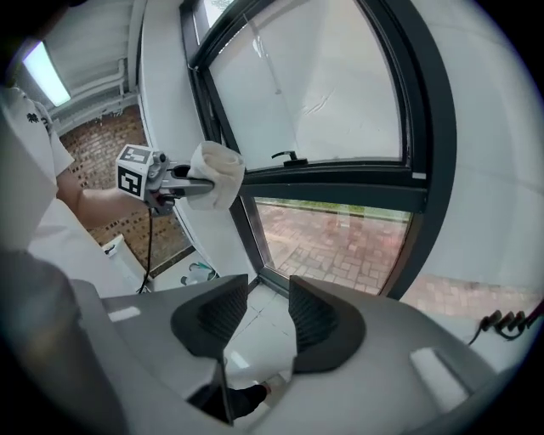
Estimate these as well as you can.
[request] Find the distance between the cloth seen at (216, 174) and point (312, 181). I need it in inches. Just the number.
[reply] 10
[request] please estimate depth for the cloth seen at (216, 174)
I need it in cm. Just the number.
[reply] 21
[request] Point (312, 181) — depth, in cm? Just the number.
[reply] 36
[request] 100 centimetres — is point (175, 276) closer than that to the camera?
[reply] no
